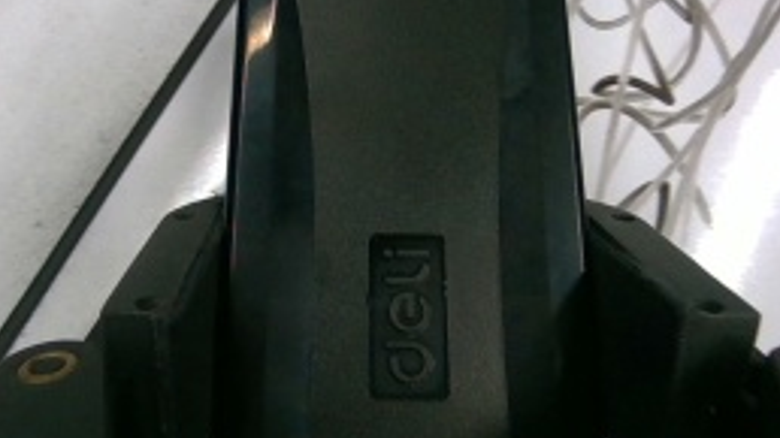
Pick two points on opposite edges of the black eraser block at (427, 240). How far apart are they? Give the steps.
Real span ≈ 4.3 cm
Edges: (231, 240), (581, 240)
Span in the image = 581 - 231 = 350 px
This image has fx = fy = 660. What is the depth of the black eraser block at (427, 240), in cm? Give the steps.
Distance from the camera = focal length × real span / span in the image = 660 × 4.3 / 350 = 8.1 cm
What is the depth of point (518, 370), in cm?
7.5
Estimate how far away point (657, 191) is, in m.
0.118
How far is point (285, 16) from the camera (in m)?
0.085
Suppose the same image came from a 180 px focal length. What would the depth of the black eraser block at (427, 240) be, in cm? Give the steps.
Distance from the camera = focal length × real span / span in the image = 180 × 4.3 / 350 = 2.2 cm
